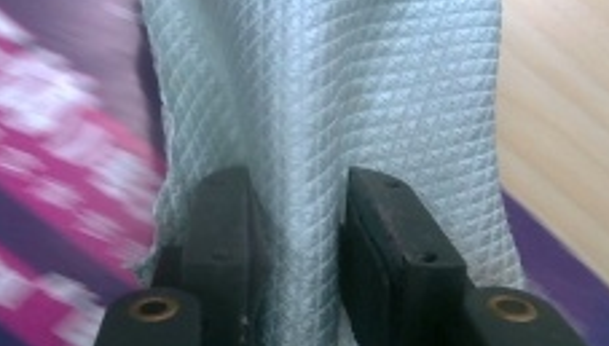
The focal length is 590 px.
distance camera the pale grey-blue cloth at (334, 68)
Use centimeters. Answer in JSON.
Answer: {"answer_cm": 8.7}
In this picture, how far from the camera is point (46, 280), in centimeters? Answer in JSON.
Answer: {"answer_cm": 10.8}
Which is farther out, point (38, 325) or point (575, 167)? Answer in JSON.
Answer: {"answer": "point (575, 167)"}
How far is point (462, 307) from me, looking through this camera, in centimeters? Answer in JSON.
Answer: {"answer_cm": 6.8}
is point (444, 17) further away than 6 centimetres from cam
Answer in JSON.
Answer: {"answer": true}
